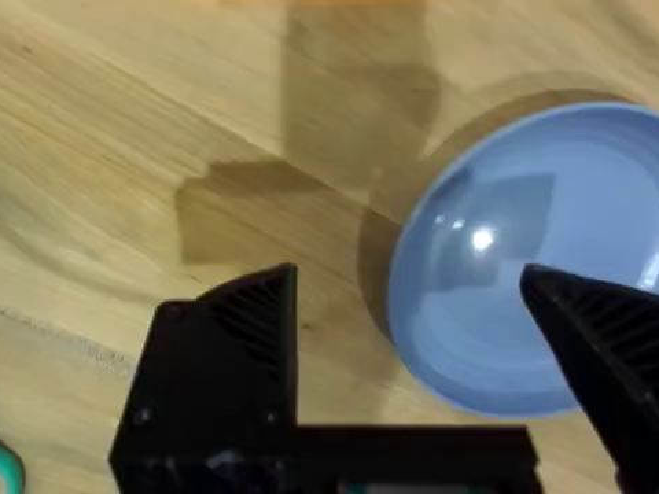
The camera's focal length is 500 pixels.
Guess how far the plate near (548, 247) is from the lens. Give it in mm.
279mm

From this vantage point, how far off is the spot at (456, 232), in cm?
26.7cm

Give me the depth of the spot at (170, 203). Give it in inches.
9.4in

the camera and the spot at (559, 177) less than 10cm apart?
Nope

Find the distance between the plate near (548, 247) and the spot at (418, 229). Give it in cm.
7.9cm

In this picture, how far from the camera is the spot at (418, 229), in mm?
253mm

